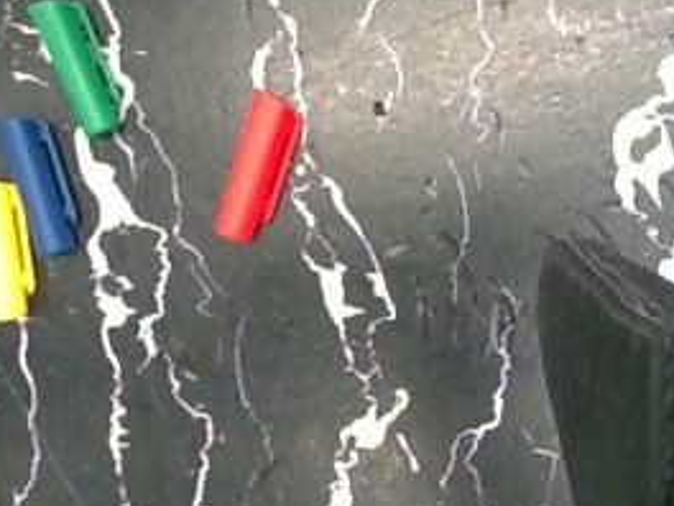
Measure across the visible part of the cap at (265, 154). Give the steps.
Physical size: about 4.1 cm
Edge pixels: (239, 241), (282, 99)
Apparent size = sqrt((282 - 239)^2 + (241 - 99)^2) = 148 px
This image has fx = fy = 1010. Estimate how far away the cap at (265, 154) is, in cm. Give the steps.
Depth = focal length * physical size / apparent size = 1010 * 4.1 / 148 = 28.0 cm
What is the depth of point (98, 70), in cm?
28.8
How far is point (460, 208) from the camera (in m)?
0.276
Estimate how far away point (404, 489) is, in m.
0.278
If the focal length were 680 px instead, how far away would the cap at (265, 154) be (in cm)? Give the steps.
Depth = focal length * physical size / apparent size = 680 * 4.1 / 148 = 18.8 cm
